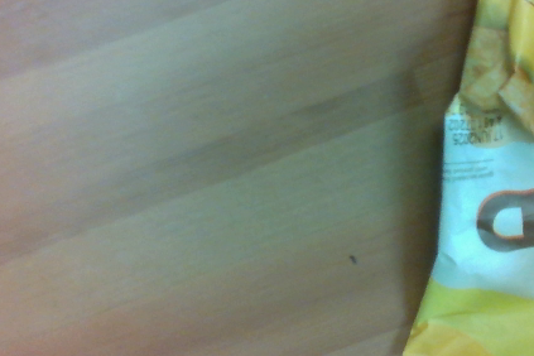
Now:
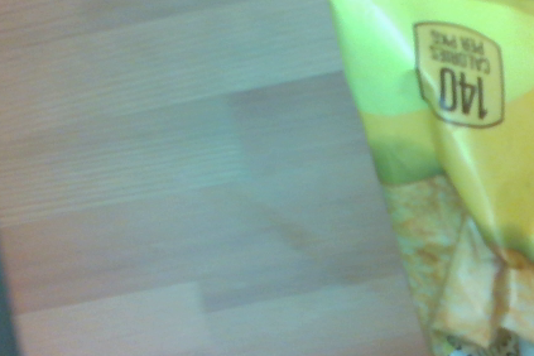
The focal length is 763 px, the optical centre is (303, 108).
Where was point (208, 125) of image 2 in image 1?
out of view
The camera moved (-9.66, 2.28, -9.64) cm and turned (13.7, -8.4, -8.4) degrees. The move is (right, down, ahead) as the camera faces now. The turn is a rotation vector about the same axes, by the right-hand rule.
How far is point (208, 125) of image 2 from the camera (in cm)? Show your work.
In image 1: out of view, so can't triangulate
Depth by eye ≈ 45.6 cm
